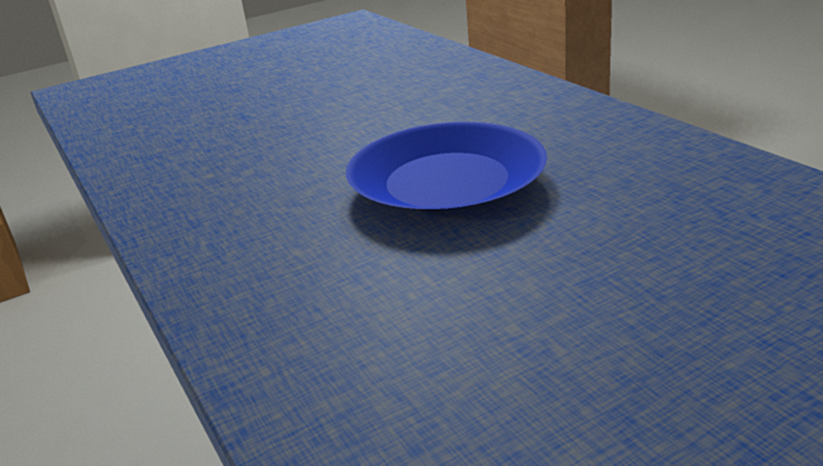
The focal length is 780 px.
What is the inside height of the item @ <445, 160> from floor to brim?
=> 1.7 cm.
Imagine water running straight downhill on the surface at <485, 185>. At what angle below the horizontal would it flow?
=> 0 deg.
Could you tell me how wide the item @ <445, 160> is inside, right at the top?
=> 16.5 cm.
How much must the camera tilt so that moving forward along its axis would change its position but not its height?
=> 30 deg.
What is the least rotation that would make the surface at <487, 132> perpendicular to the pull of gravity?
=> 30 deg.
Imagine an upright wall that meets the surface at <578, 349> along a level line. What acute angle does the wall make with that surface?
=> 90 deg.
